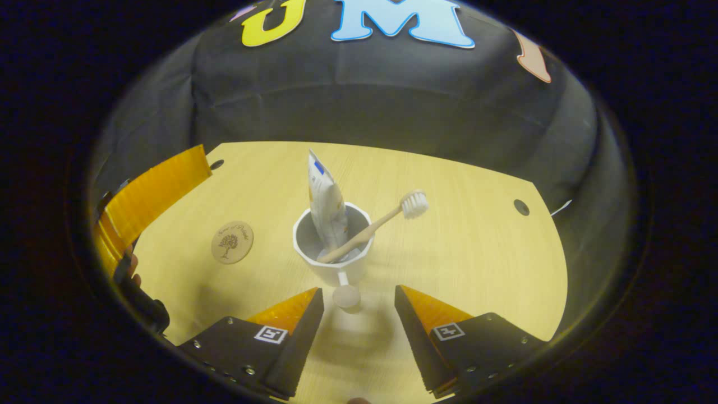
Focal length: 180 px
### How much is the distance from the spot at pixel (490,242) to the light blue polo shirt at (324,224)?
not in frame

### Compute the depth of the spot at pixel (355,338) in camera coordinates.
0.17 metres

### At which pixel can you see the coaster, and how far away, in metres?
(233,241), 0.25 metres

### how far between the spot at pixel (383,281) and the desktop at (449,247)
0.12 metres

